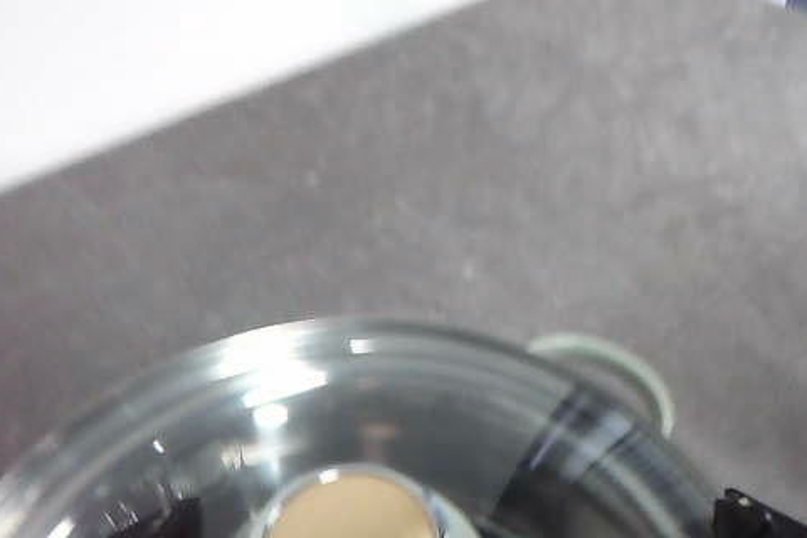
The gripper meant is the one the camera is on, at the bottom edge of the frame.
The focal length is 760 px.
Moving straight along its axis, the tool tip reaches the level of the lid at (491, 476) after 14.8cm.
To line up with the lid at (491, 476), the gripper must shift right.
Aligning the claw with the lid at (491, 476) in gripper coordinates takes 1.2cm to the right and 7.4cm down.
